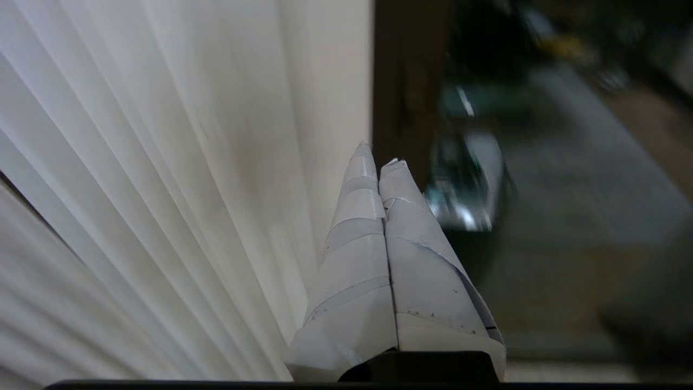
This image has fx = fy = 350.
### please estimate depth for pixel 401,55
It's 43.0cm away.

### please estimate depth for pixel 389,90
It's 46.1cm away.

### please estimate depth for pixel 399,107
It's 48.1cm away.

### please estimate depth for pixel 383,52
It's 42.3cm away.

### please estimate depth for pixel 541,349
It's 123.1cm away.

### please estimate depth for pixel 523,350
It's 123.4cm away.

